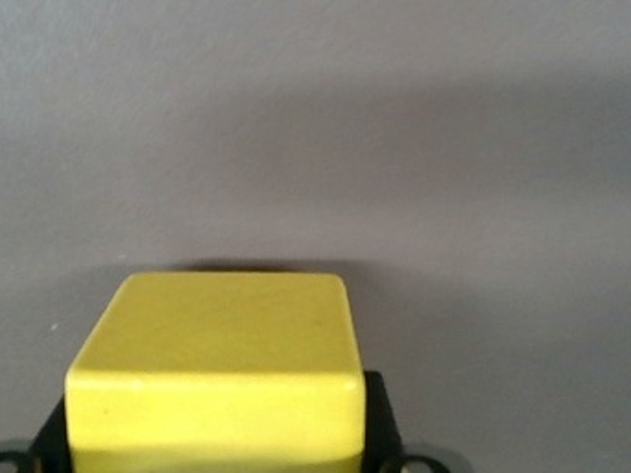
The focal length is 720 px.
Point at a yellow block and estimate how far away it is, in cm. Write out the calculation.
Pixel: (216, 383)
Edge pixels: (69, 431), (362, 431)
Span in pixels = 362 - 69 = 293 px
Physical span ~ 4.8 cm
Depth = focal length * physical span / span in pixels = 720 * 4.8 / 293 = 11.8 cm
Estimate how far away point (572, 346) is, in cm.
16.9
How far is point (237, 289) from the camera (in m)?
0.152
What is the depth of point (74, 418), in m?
0.117
